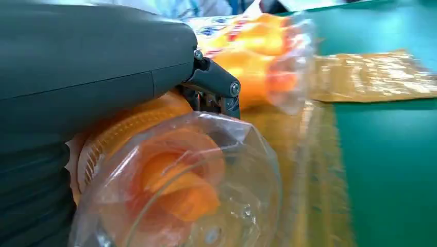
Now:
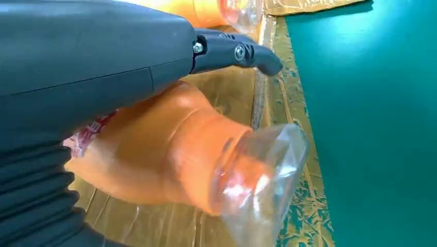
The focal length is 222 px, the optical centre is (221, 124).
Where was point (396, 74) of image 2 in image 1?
out of view
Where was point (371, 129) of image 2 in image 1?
out of view
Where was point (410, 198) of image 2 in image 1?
out of view
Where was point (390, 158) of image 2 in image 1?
out of view
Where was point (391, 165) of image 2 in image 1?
out of view
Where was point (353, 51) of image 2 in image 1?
[410, 162]
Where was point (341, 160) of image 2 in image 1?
out of view
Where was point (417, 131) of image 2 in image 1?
out of view
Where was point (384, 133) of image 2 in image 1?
out of view
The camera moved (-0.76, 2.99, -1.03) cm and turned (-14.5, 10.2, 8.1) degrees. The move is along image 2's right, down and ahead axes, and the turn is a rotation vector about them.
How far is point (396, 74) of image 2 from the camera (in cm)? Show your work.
Match in image 1: out of view, so can't triangulate
Estimated depth ≈ 16.3 cm
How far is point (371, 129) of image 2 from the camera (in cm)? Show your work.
Match in image 1: out of view, so can't triangulate
Estimated depth ≈ 14.4 cm
